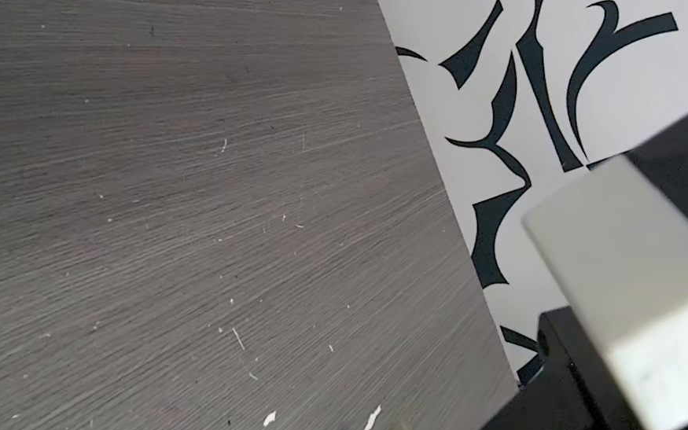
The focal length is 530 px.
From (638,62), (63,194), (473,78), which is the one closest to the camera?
(63,194)

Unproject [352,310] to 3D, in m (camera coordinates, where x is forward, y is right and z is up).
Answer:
(0.472, 0.010, -0.079)

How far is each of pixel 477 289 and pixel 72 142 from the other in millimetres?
496

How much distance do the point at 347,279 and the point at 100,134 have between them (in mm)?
234

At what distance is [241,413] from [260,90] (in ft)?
0.808

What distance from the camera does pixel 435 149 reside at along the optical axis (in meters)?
0.740

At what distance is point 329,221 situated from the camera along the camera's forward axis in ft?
1.579

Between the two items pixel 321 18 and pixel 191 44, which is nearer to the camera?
pixel 191 44

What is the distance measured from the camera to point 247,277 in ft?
1.289

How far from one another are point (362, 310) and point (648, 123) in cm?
38.8

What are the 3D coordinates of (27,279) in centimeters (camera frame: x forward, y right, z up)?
(28.5, -16.5, -3.1)

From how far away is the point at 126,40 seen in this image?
0.369 metres

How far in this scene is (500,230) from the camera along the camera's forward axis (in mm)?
714

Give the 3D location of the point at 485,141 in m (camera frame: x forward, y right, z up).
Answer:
(0.697, 0.192, 0.093)

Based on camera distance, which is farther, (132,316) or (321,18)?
(321,18)

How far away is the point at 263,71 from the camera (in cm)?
46.6

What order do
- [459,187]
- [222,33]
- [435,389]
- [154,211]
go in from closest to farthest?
[154,211] < [222,33] < [435,389] < [459,187]

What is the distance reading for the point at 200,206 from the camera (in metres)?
0.378

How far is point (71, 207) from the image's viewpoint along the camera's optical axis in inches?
12.28

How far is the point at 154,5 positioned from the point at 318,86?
17.4cm

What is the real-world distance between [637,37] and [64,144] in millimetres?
573

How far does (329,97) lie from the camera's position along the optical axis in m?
0.532

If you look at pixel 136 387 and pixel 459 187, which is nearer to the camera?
pixel 136 387
